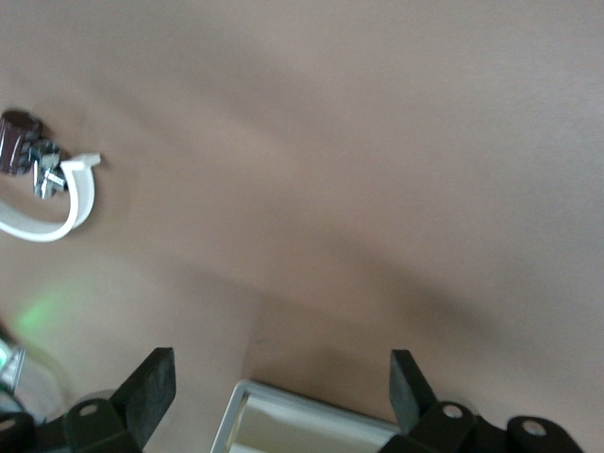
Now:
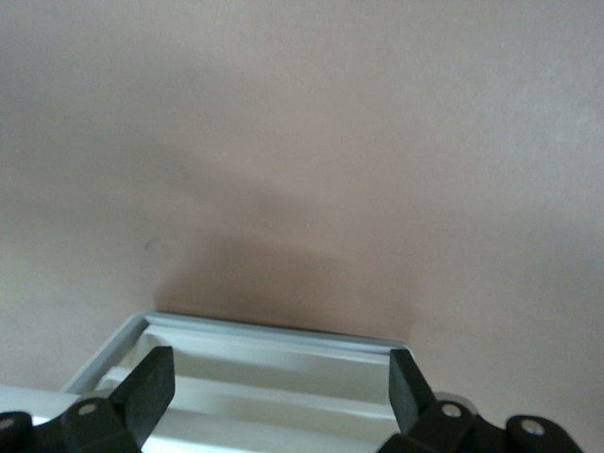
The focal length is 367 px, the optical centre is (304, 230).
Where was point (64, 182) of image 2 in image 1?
[201, 289]
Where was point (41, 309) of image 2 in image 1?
hidden
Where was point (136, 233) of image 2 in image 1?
[252, 333]
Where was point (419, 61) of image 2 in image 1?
[525, 293]
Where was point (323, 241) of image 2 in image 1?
hidden
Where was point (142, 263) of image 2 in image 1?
[251, 351]
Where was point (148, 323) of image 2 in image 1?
[249, 394]
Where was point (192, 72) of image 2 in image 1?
[336, 252]
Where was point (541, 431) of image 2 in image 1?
on the gripper
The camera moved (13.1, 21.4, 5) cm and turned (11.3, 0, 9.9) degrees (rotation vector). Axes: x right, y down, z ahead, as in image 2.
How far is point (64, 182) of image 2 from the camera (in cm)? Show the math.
Same point in image 1: (201, 289)
Lens distortion: small
With the camera's turn undone = (201, 289) rotated by (-11.3, 0, -9.9) degrees = (214, 385)
Disparity in y = 385 - 182 = 203 px
Pixels from centre = 385 - 230 = 155 px
Depth = (focal length · move down - pixels from centre · move ahead) / disparity = (367 · 21.4 - 155 · 5) / 203 = (7853.8 - 775) / 203 = 7078.8 / 203 = 34.9 cm
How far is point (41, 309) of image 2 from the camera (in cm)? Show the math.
Same point in image 1: hidden, so can't triangulate
Estimated depth ≈ 40.9 cm
